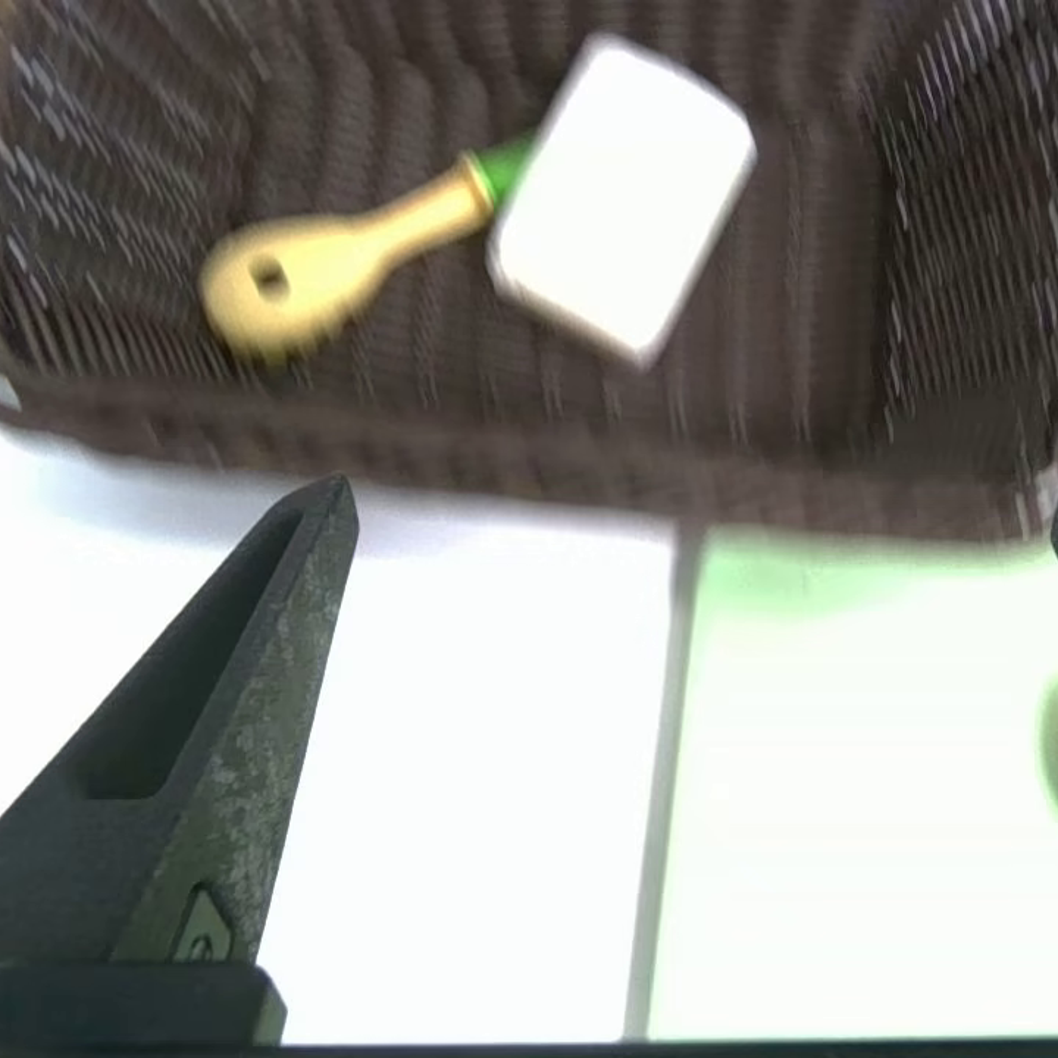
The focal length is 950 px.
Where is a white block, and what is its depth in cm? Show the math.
Location: (638, 171)
Edges: (558, 324), (686, 71)
Span in the image = sqrt((686 - 558)^2 + (324 - 71)^2) = 284 px
Real span ≈ 9.3 cm
Depth = focal length * real span / span in the image = 950 * 9.3 / 284 = 31.1 cm
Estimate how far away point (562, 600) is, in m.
0.329
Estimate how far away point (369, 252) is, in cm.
31.1
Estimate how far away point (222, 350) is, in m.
0.312
